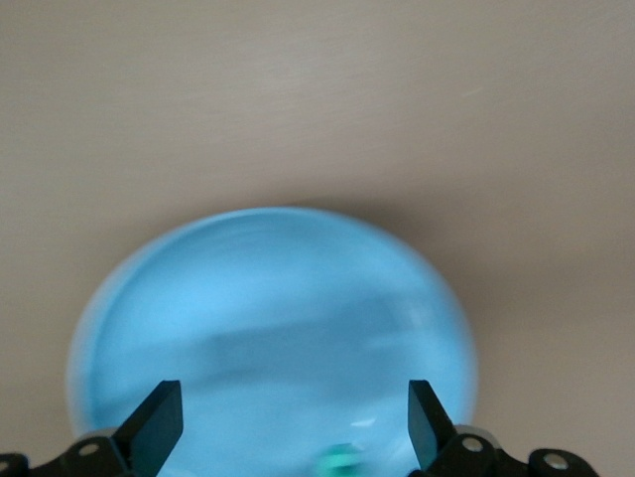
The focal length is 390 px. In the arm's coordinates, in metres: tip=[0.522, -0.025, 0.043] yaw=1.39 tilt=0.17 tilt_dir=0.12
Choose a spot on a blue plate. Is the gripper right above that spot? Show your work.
Blue plate: pixel (294, 320)
Spot straight below the gripper: (297, 335)
Gap right in the picture ≈ -0.001 m
Gap up in the picture ≈ 0.009 m
Picture right, in the arm's axes = (cos(yaw), sin(yaw)) = (cos(1.39), sin(1.39)) = (0.180, 0.984)
Picture up, in the arm's axes = (-sin(yaw), cos(yaw)) = (-0.984, 0.180)
Move = gap right · picture right + gap up · picture up = -0.001 · (0.180, 0.984) + 0.009 · (-0.984, 0.180) = (-0.009, 0.001) m
New position = tip + move = (0.522, -0.025) + (-0.009, 0.001) = (0.513, -0.024) m
Length of the move = √((-0.009)² + 0.001²) = 0.009 m
Lined up (within 0.02 m)? 0.009 < 0.02, so yes
